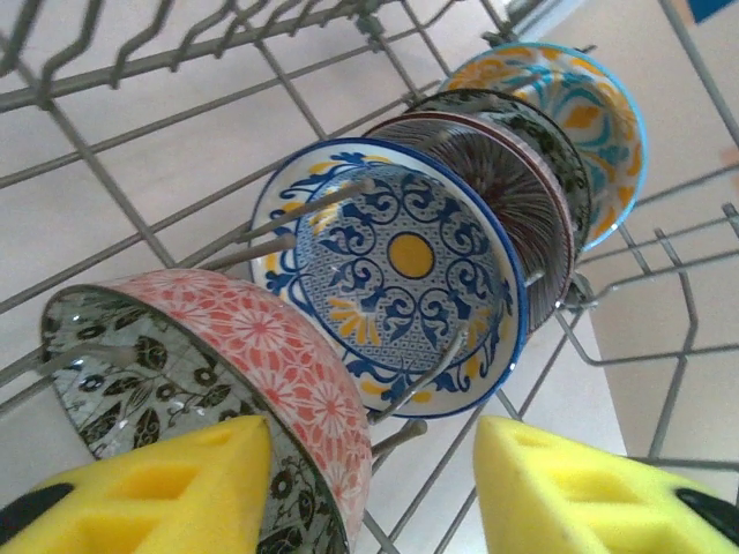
Input: If you want to line up with the pink-patterned bowl seen at (267, 346), is it a left or a right move?
Output: left
Input: How big is the sideways gap from the hand to the blue-and-yellow bowl seen at (405, 267), and which way? (in m)
Output: right by 0.016 m
Input: tcp to the blue-and-yellow bowl seen at (405, 267) along the approach axis, how far
(in m)
Output: 0.131 m
Input: Does the TCP fall short of the pink-patterned bowl seen at (267, 346) after 0.03 m along its heading?
Output: no
